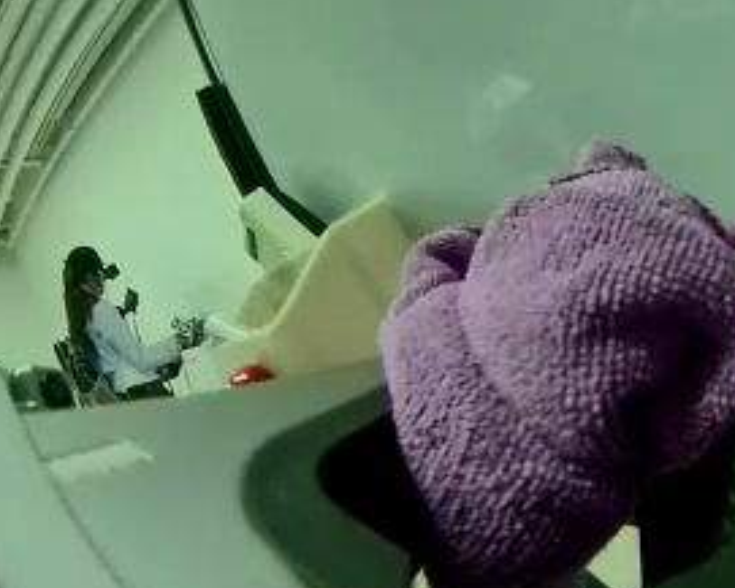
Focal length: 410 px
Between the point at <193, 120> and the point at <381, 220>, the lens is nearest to the point at <381, 220>.
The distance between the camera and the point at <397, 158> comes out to 264 mm.
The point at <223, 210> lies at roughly 2334 mm from the camera.
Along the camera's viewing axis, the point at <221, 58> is 347 mm out.
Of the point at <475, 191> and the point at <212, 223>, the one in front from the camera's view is the point at <475, 191>.
